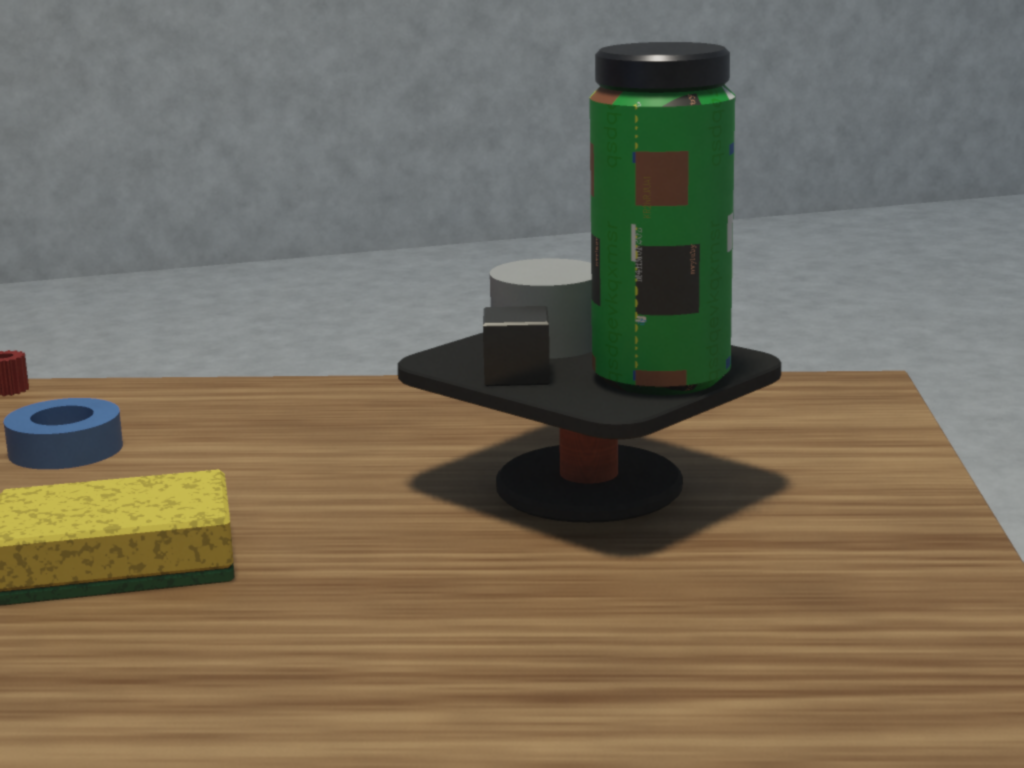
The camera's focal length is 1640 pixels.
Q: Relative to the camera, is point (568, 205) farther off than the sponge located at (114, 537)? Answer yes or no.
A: yes
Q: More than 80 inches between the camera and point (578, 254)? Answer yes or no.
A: yes
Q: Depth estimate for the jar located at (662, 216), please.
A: 26.9 inches
